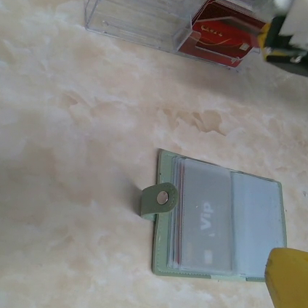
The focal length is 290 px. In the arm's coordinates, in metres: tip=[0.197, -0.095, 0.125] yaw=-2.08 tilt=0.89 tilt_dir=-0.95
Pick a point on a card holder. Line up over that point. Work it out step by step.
Card holder: pixel (256, 219)
Spot straight below the gripper: (44, 254)
Gap right in the image ≈ 0.198 m
Gap up in the image ≈ 0.033 m
Image right, in the arm's axes = (cos(yaw), sin(yaw)) = (cos(-2.08), sin(-2.08)) = (-0.487, -0.873)
Image up, in the arm's axes = (-sin(yaw), cos(yaw)) = (0.873, -0.487)
Move = gap right * image right + gap up * image up = 0.198 * (-0.487, -0.873) + 0.033 * (0.873, -0.487) = (-0.068, -0.189) m
New position = tip + move = (0.197, -0.095) + (-0.068, -0.189) = (0.129, -0.284) m
Distance to move = sqrt((-0.068)^2 + (-0.189)^2) = 0.201 m
Lined up already (within 0.02 m)? 0.201 >= 0.02, so no
